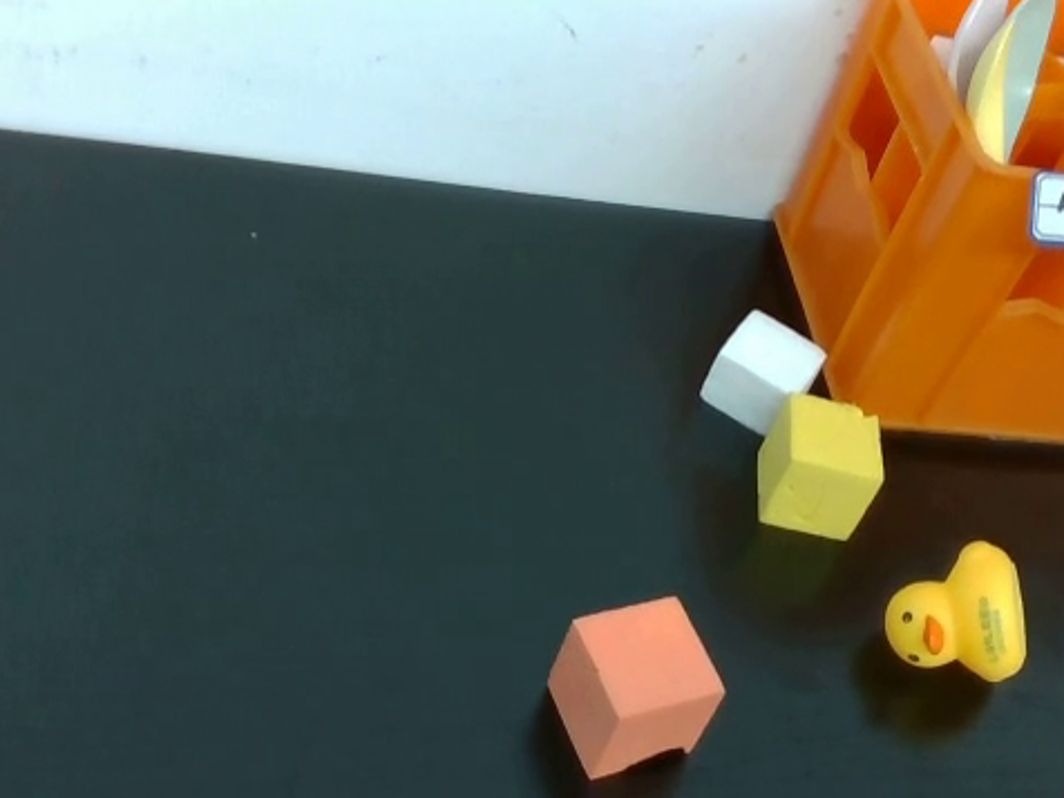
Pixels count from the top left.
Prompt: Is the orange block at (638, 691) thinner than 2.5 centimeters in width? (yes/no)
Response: No

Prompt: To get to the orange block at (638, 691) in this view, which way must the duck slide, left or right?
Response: Left

